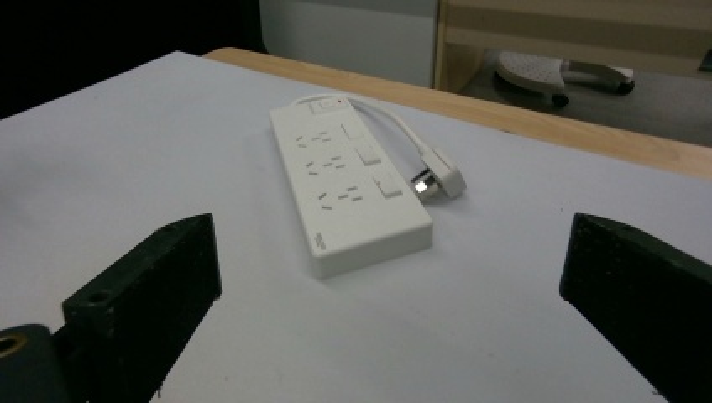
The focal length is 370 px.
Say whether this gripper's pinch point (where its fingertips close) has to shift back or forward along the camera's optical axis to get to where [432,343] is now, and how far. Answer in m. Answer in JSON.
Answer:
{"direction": "forward", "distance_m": 0.099}

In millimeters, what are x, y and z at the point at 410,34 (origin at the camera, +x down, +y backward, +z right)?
(-691, -1507, 228)

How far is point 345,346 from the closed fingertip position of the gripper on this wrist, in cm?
12.8

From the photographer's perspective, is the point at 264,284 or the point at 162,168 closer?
the point at 264,284

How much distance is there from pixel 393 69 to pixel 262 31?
32.54 inches

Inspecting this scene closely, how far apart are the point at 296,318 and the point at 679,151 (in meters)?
0.40

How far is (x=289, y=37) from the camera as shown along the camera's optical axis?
1.89 m

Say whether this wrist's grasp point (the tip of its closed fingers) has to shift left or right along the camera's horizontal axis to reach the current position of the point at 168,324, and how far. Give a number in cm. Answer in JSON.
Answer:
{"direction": "left", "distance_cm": 4.6}

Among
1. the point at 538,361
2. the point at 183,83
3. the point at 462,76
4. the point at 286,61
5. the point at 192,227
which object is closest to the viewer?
the point at 192,227

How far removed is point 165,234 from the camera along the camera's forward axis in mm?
80

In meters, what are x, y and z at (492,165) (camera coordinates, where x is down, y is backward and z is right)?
(-0.033, -0.335, 0.126)

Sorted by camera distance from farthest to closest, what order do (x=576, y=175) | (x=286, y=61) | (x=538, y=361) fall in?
1. (x=286, y=61)
2. (x=576, y=175)
3. (x=538, y=361)

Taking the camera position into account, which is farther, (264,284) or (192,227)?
(264,284)

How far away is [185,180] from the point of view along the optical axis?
34.8 centimetres

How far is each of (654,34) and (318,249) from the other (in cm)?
138.4

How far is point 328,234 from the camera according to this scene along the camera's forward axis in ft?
0.82

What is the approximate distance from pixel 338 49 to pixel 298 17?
0.867 feet

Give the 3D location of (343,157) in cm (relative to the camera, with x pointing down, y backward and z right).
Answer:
(-3.8, -31.5, -1.0)

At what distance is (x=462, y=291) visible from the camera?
23.6cm

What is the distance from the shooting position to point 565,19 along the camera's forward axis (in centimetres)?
121.3

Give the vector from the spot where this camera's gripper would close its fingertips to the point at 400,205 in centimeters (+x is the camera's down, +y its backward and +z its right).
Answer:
(-0.3, -15.1, 2.4)

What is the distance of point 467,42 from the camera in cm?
143.8

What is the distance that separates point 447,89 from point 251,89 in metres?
1.34

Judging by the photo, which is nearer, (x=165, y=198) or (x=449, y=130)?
(x=165, y=198)

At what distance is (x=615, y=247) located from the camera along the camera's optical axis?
0.08 metres

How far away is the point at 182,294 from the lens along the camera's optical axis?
7.7cm

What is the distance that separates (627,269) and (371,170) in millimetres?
230
